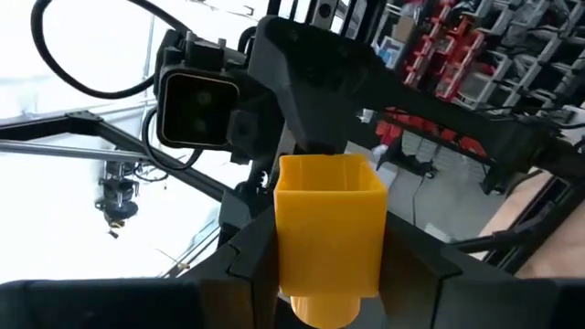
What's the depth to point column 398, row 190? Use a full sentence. From where the picture was taken, point column 398, row 190 is about 4.739 m away.
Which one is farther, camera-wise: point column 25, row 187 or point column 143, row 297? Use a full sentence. Between point column 25, row 187 and point column 143, row 297, the more distant from the lens is point column 25, row 187.
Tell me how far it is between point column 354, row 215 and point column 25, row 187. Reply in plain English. Straight-line distance, point column 354, row 215 to point column 25, row 187: 2.692 m.
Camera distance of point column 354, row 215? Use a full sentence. Point column 354, row 215 has a depth from the camera of 0.082 m.
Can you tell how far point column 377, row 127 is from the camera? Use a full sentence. Point column 377, row 127 lies at roughly 2.580 m from the camera.
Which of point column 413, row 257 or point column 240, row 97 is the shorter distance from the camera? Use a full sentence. Measured from the camera, the closer of point column 413, row 257 and point column 240, row 97 is point column 413, row 257.
